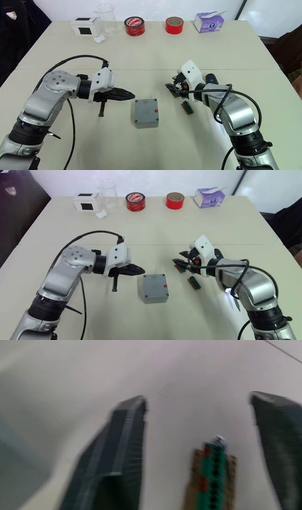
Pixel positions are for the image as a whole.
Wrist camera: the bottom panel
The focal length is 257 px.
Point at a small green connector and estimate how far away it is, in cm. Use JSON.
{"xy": [211, 490], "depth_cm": 14.2}
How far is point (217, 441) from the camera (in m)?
0.159
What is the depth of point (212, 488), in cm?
14.3
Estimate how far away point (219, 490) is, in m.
0.141
